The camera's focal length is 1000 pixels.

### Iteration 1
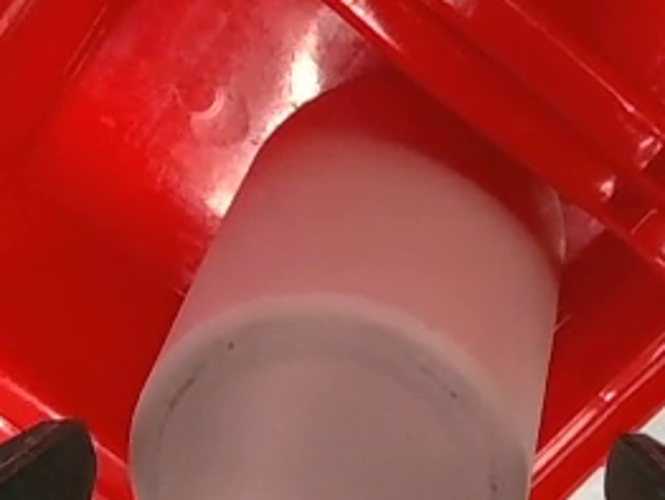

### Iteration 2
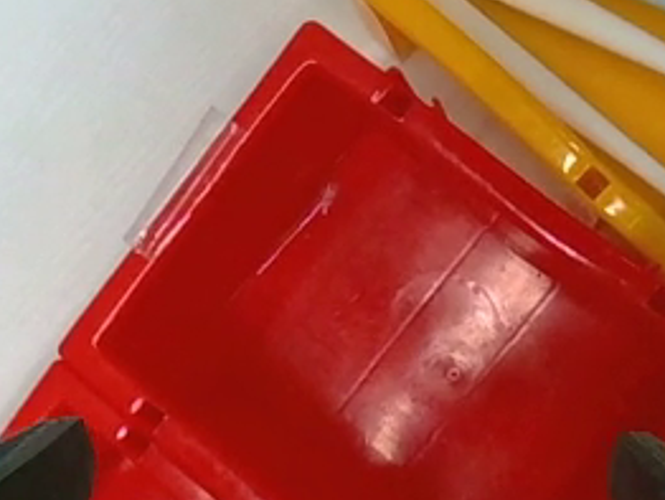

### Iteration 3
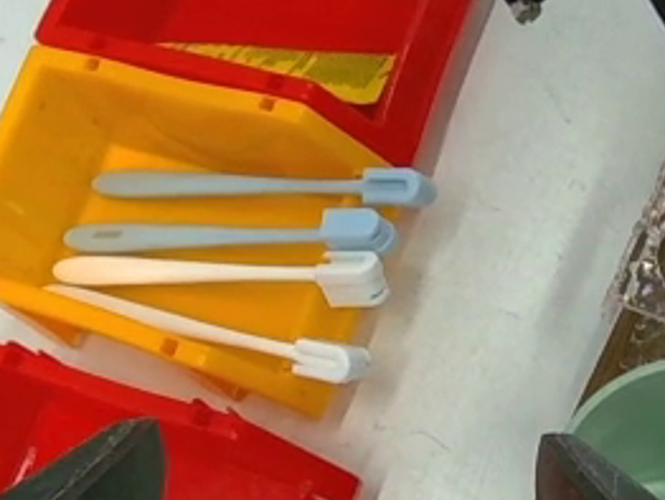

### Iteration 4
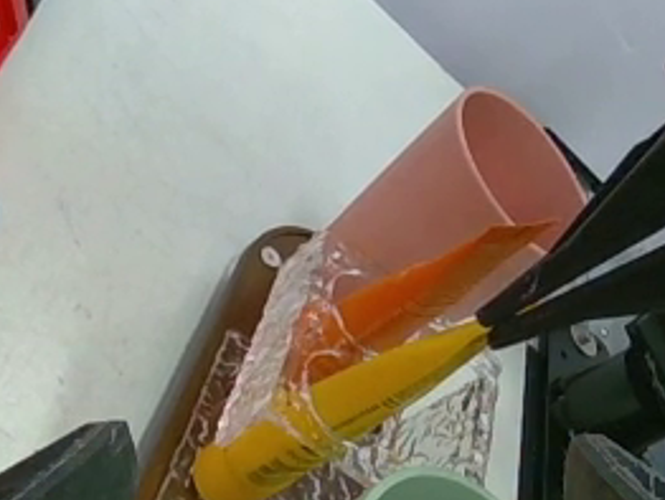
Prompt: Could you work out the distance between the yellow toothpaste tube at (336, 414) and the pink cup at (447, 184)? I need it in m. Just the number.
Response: 0.11

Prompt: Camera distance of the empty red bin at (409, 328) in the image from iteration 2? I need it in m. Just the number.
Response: 0.35

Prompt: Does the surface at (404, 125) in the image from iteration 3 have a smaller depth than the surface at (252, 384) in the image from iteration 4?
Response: no

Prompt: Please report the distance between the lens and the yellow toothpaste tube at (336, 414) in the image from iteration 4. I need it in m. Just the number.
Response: 0.33

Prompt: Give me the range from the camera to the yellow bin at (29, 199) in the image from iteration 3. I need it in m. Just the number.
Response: 0.48

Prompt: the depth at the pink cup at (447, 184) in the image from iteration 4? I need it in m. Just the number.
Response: 0.40

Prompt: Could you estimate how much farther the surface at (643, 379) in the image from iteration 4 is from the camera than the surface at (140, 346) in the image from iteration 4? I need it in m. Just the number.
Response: 0.16

